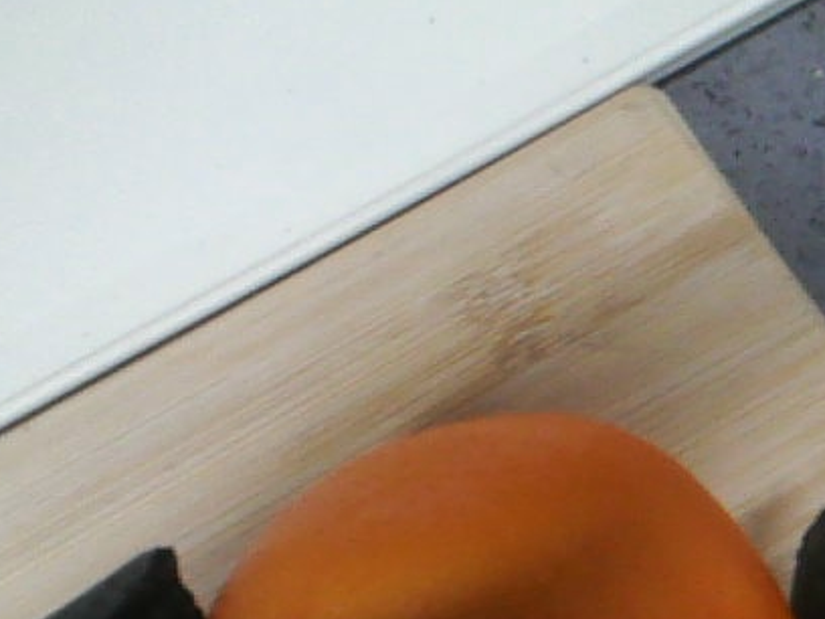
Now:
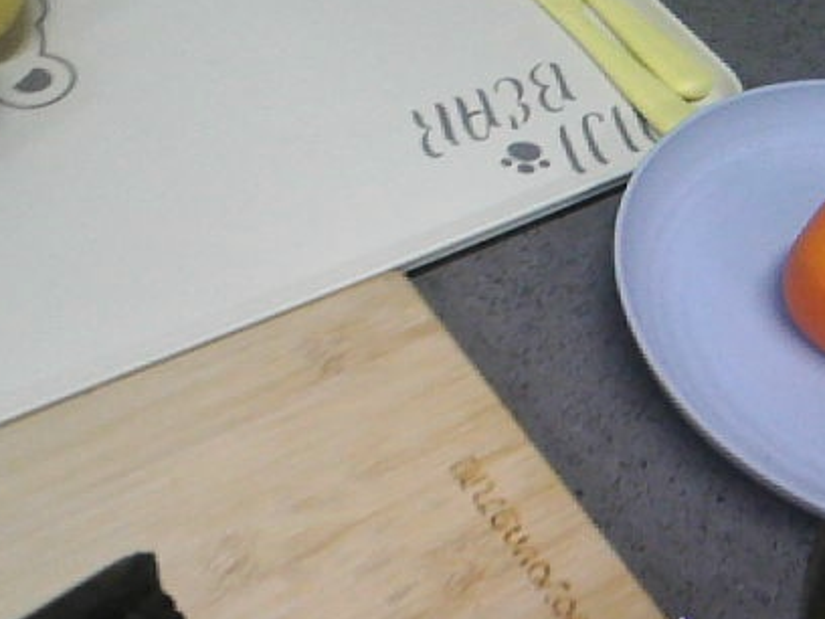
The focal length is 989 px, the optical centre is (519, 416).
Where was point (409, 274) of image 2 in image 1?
[660, 84]
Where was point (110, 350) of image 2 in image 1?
[92, 287]
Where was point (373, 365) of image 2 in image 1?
[609, 324]
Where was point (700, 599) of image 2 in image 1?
out of view
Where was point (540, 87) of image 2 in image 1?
out of view
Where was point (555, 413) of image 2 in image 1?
out of view
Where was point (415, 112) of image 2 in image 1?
out of view
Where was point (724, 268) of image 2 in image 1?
out of view
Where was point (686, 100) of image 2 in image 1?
out of view
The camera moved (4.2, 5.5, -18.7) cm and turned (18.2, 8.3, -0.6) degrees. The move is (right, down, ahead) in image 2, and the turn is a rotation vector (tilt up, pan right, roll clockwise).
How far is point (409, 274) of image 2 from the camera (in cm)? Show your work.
Match in image 1: (660, 84)
Lens distortion: small
Corrected for the turn = (660, 84) rotated by (-18.2, -8.3, 0.6) degrees = (513, 413)
Shift in y = 413 − 274 = 139 px
Pixels from centre = 413 − 416 = -3 px
Depth = (focal length × move down − pixels from centre × move ahead) ÷ shift = (989 × 5.5 − (-3) × (-18.7)) ÷ 139 = (5439.5 − 56.1) ÷ 139 = 5383.4 ÷ 139 = 38.7 cm
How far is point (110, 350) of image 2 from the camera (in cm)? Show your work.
Match in image 1: (92, 287)
Lens distortion: small
Corrected for the turn = (92, 287) rotated by (-18.2, -8.3, 0.6) degrees = (-97, 601)
Shift in y = 601 − 350 = 251 px
Pixels from centre = 601 − 416 = 185 px
Depth = (focal length × move down − pixels from centre × move ahead) ÷ shift = (989 × 5.5 − 185 × (-18.7)) ÷ 251 = (5439.5 − (-3459.5)) ÷ 251 = 8899 ÷ 251 = 35.5 cm
